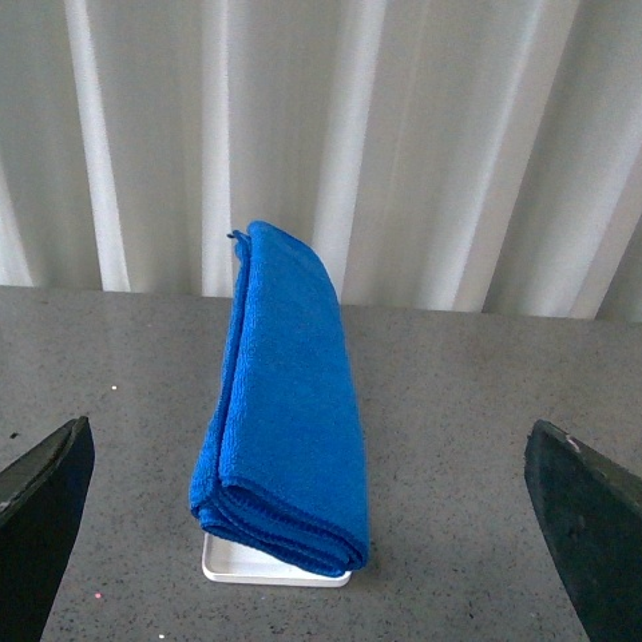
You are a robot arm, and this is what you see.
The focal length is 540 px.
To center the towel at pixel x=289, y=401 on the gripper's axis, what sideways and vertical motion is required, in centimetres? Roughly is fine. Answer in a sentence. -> The gripper should go 1 cm right and 13 cm down.
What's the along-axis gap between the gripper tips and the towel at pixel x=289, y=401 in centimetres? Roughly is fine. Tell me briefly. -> About 18 cm, forward only.
